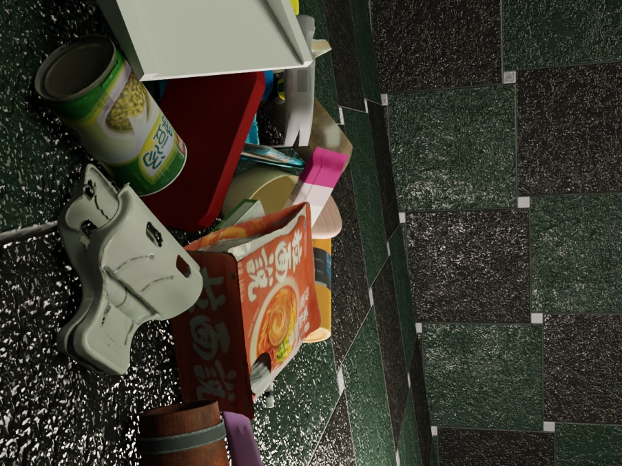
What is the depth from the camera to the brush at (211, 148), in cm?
57.5
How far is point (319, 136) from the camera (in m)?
0.936
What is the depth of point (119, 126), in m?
0.464
